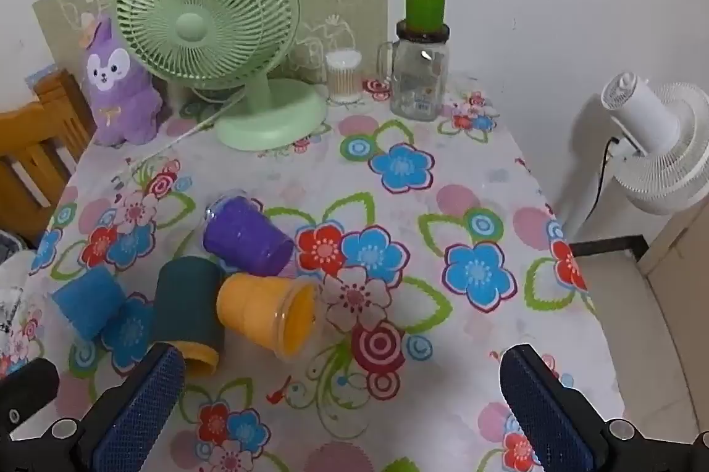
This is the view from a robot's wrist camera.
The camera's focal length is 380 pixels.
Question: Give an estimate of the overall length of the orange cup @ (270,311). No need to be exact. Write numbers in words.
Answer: Nine centimetres.

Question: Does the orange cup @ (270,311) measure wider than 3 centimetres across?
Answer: Yes.

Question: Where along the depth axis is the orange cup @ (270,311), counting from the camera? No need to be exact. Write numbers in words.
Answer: Twenty-nine centimetres.

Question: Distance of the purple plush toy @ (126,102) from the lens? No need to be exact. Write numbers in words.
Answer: Fifty centimetres.

